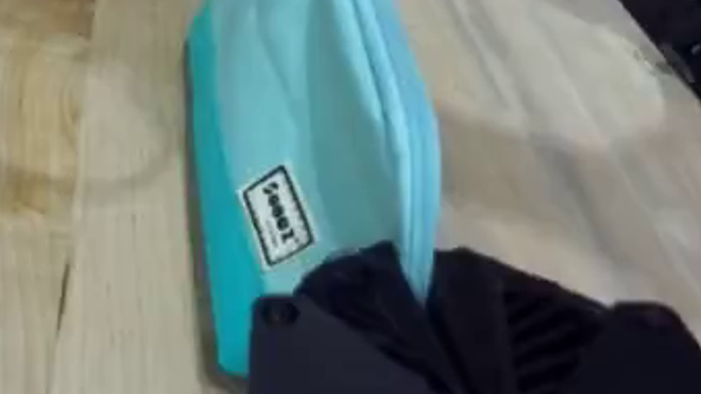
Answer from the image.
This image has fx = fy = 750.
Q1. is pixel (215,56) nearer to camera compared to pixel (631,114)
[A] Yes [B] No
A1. A

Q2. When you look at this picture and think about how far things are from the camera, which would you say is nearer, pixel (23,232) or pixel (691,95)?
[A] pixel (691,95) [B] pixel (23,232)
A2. B

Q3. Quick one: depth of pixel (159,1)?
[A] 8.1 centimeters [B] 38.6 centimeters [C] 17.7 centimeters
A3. B

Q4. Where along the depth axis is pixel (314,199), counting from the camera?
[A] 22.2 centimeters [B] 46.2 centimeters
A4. A

